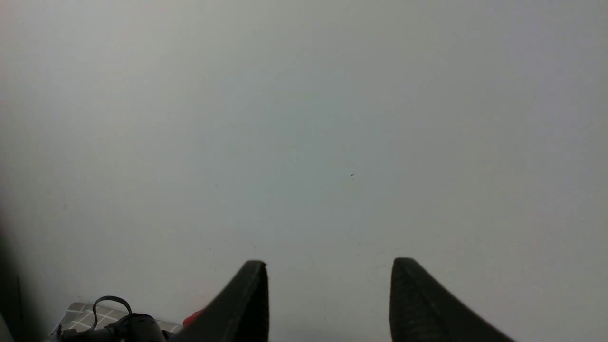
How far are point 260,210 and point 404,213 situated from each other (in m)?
0.25

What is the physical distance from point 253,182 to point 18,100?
1.660 feet

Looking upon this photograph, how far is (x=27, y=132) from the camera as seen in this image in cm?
86.5

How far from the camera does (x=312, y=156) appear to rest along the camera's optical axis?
0.67 metres

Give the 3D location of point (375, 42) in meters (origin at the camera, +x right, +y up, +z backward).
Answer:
(0.081, 0.180, -0.568)

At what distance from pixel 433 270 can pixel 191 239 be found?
0.45 m

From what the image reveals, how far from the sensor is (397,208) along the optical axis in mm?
658

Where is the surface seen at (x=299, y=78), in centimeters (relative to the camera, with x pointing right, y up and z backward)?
(-1.9, 14.6, -62.5)

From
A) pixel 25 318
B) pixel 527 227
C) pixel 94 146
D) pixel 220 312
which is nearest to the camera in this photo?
pixel 220 312

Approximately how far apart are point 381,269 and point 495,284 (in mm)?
174

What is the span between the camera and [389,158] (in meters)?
0.63

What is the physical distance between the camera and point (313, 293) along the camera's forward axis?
0.79 m

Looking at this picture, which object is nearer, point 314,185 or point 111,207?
point 314,185

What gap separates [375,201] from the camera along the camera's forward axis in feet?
2.19

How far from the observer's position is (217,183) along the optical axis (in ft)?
2.48

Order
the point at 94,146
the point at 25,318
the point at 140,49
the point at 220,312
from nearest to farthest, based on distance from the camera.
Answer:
the point at 220,312 → the point at 140,49 → the point at 94,146 → the point at 25,318

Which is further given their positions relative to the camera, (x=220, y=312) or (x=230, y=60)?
(x=230, y=60)

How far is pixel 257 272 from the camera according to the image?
0.349ft

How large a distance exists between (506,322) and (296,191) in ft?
1.27

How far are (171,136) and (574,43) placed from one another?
0.60m

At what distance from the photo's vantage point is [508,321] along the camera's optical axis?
670 mm

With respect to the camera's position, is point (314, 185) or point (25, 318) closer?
point (314, 185)

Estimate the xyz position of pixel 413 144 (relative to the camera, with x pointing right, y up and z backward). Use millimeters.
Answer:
(142, 49, -608)
